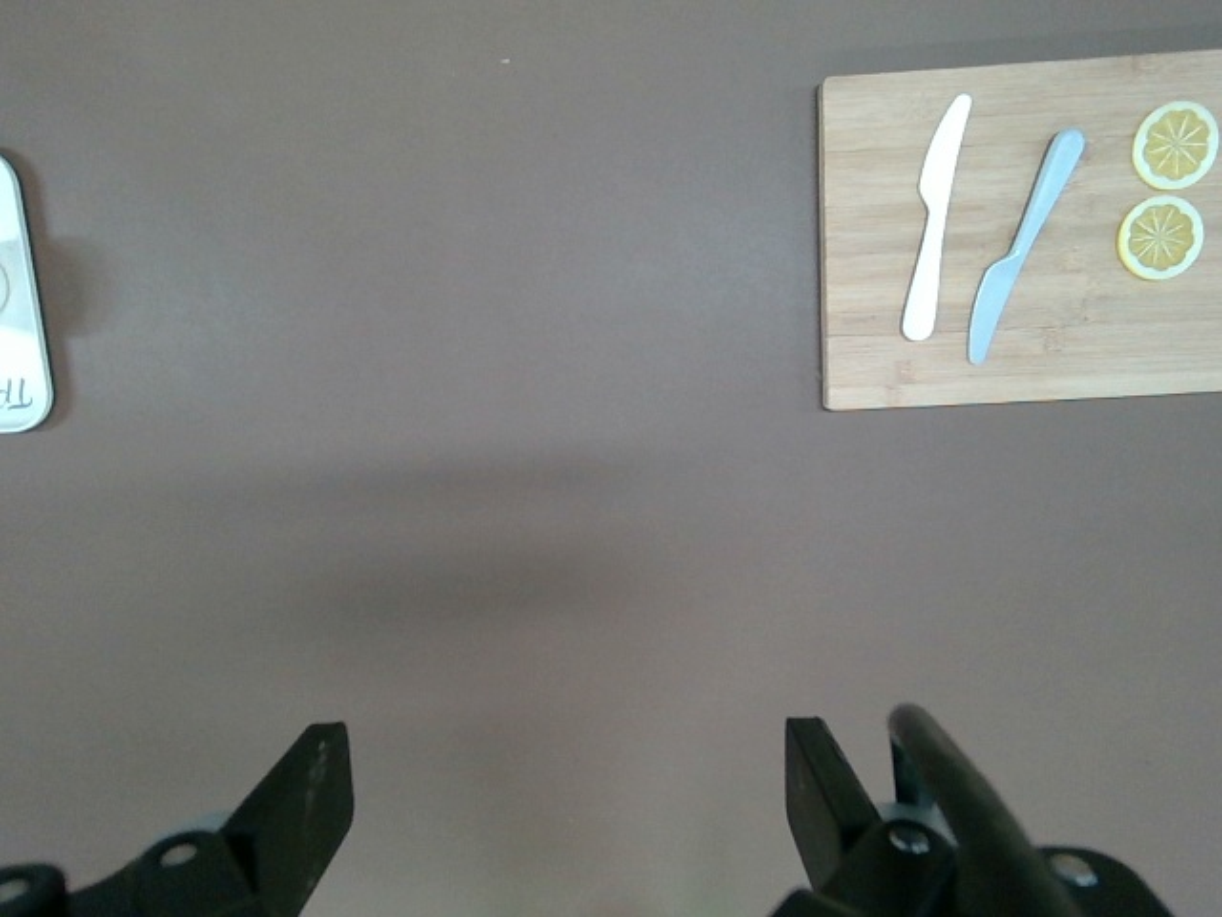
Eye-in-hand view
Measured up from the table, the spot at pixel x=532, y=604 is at 0.0 cm.
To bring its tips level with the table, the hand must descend 41.7 cm.
